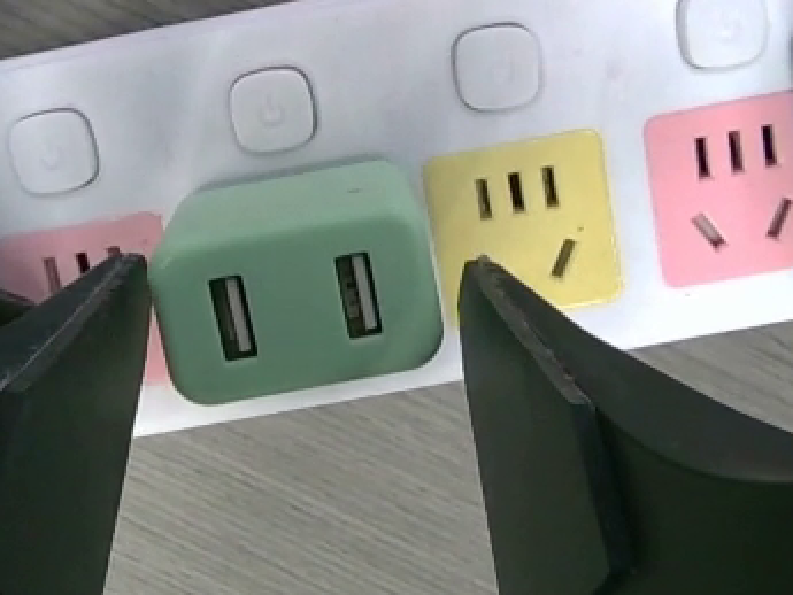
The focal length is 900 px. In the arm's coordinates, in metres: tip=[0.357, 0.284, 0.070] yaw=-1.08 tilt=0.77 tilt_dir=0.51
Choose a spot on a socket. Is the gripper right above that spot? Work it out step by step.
Socket: at (729, 168)
Where the gripper would land: (299, 282)
Offset right in the image ≈ 0.080 m
Offset up in the image ≈ 0.018 m
Image right, in the arm's axes = (cos(yaw), sin(yaw)) = (cos(-1.08), sin(-1.08)) = (0.471, -0.882)
Image up, in the arm's axes = (-sin(yaw), cos(yaw)) = (0.882, 0.471)
Move = offset right × image right + offset up × image up = 0.080 × (0.471, -0.882) + 0.018 × (0.882, 0.471) = (0.054, -0.062) m
New position = tip + move = (0.357, 0.284) + (0.054, -0.062) = (0.411, 0.222) m
Distance to move = √(0.054² + (-0.062)²) = 0.082 m
Lined up (within 0.02 m)? 0.082 ≥ 0.02, so no
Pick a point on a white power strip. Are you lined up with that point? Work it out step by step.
White power strip: at (621, 35)
Where the gripper would land: (299, 282)
Offset right in the image ≈ 0.058 m
Offset up in the image ≈ 0.043 m
Image right, in the arm's axes = (cos(yaw), sin(yaw)) = (cos(-1.08), sin(-1.08)) = (0.471, -0.882)
Image up, in the arm's axes = (-sin(yaw), cos(yaw)) = (0.882, 0.471)
Move = offset right × image right + offset up × image up = 0.058 × (0.471, -0.882) + 0.043 × (0.882, 0.471) = (0.065, -0.031) m
New position = tip + move = (0.357, 0.284) + (0.065, -0.031) = (0.422, 0.253) m
Distance to move = √(0.065² + (-0.031)²) = 0.072 m
Lined up (within 0.02 m)? 0.072 ≥ 0.02, so no
